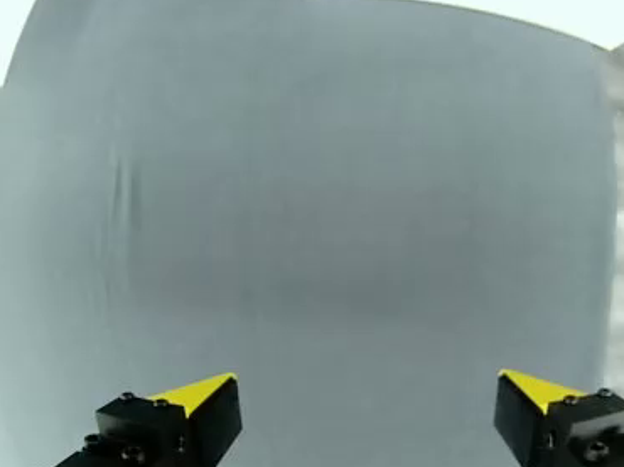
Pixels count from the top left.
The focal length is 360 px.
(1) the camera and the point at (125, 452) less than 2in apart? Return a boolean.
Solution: false
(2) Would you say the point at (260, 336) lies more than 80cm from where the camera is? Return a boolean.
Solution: false
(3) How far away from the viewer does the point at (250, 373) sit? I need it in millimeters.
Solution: roughly 332mm
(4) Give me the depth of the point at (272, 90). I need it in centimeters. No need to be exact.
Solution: roughly 34cm
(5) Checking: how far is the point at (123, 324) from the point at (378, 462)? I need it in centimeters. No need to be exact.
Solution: roughly 31cm
